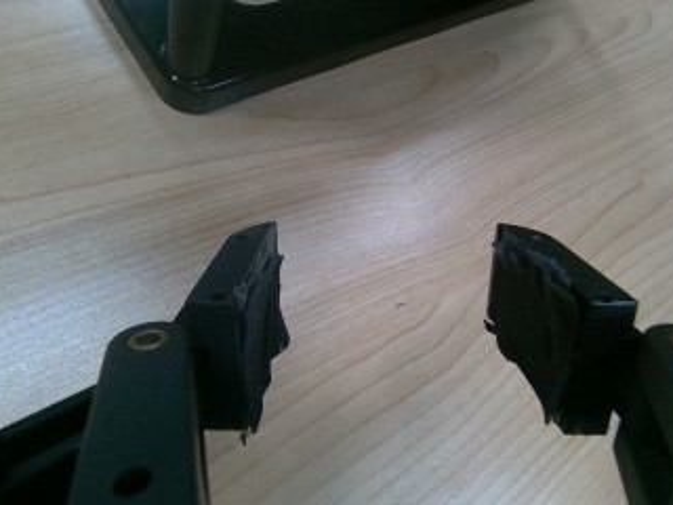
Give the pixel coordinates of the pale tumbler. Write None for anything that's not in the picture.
None
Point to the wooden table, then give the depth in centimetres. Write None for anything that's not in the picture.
(526, 127), 23 centimetres
